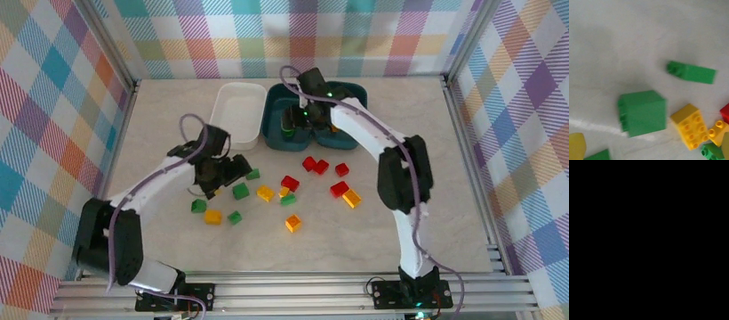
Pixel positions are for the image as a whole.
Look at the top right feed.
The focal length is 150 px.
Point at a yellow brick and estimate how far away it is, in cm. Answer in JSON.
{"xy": [689, 125], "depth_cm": 16.8}
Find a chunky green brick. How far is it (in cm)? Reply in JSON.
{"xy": [643, 112], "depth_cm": 13.3}
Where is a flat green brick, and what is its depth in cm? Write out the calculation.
Position in the image: (690, 72)
Opposite edges: (666, 67), (714, 77)
Size in pixels = sqrt((714 - 666)^2 + (77 - 67)^2) = 49 px
Actual size: about 5.0 cm
Distance from the camera = focal length * actual size / size in pixels = 150 * 5.0 / 49 = 15.3 cm
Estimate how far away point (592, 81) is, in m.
0.14
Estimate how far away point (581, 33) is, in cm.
12.8
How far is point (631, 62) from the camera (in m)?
0.15
